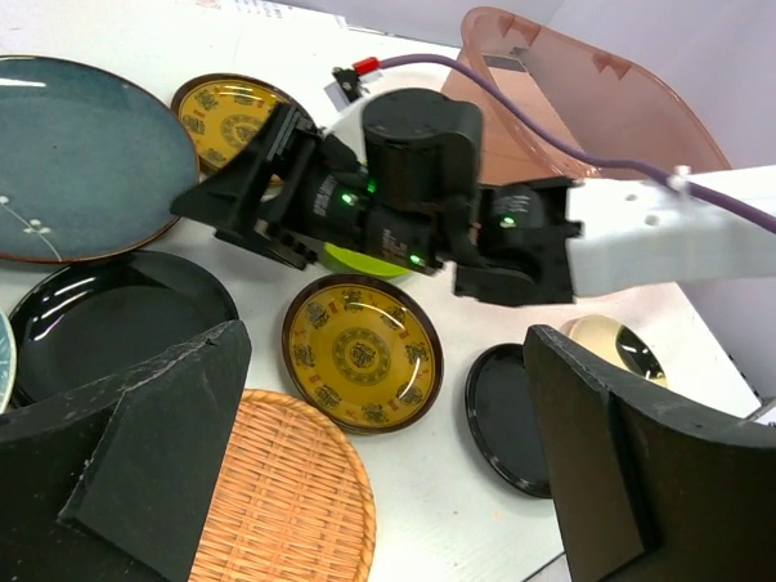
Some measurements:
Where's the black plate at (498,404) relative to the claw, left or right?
right
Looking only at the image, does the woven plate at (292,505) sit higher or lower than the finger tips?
lower
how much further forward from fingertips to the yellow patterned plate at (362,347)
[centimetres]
15.8 centimetres
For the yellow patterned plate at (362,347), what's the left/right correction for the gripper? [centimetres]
left 3.1 centimetres
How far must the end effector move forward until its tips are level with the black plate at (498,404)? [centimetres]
13.1 centimetres
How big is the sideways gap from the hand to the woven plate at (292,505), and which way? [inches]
left 2.8 inches
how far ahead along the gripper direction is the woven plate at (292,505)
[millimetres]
18 millimetres
